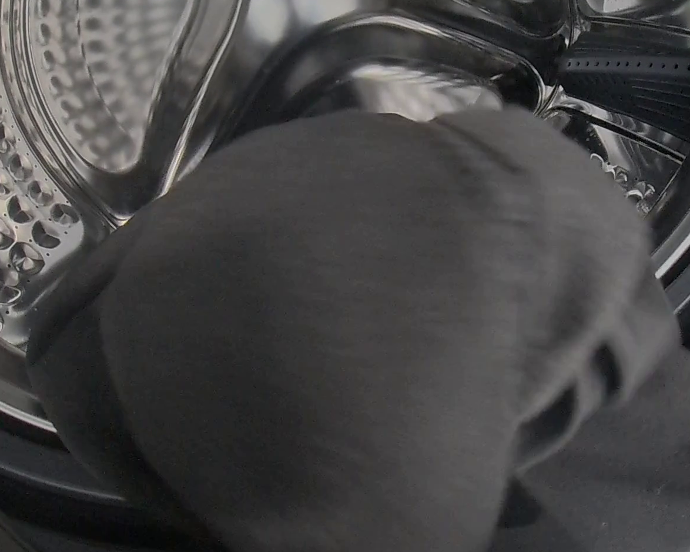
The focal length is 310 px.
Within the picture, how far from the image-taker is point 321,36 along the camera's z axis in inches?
6.74

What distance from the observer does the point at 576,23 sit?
0.591 feet

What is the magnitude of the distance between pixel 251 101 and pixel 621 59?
0.267 m

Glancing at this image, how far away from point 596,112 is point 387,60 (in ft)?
0.625

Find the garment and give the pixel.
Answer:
(334, 361)

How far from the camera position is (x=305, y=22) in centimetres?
16.3

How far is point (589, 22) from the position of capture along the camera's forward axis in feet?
0.549

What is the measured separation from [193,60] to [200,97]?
0.027 metres

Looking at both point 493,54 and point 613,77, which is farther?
point 493,54

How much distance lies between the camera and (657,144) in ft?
0.454

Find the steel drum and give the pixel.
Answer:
(63,43)

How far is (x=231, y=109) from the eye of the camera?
19.2 cm

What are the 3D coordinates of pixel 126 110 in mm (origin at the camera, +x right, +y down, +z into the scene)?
(-174, -123, 194)

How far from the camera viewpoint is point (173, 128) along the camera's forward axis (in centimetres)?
20.4

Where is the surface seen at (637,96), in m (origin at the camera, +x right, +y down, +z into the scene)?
(0.200, -0.126, 0.131)

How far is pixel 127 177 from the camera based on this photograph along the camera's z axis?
0.229 meters

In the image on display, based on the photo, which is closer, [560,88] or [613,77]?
[613,77]

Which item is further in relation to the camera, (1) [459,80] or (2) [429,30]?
(1) [459,80]

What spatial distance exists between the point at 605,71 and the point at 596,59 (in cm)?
1.8
